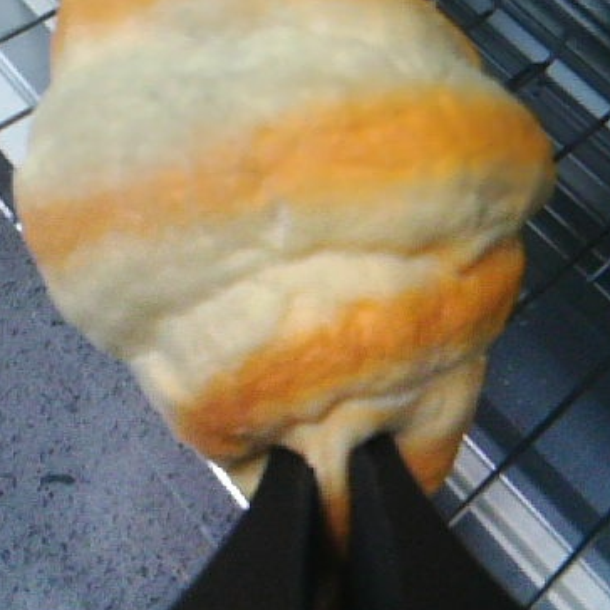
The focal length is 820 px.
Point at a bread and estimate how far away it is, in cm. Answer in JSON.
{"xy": [282, 180], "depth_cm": 10.7}
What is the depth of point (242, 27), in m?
0.117
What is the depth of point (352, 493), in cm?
9.9
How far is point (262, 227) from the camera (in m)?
0.107
